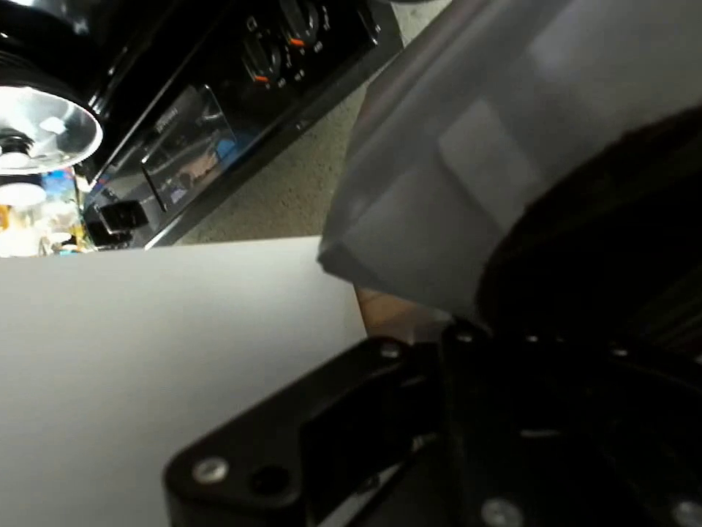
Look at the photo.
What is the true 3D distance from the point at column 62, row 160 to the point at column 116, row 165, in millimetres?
106 millimeters.
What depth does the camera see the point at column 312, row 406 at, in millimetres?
102 millimeters.
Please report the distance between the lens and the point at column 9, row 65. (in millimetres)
865 millimeters.
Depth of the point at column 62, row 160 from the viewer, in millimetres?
998 millimeters.
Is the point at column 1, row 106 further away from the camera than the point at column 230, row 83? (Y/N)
Y.
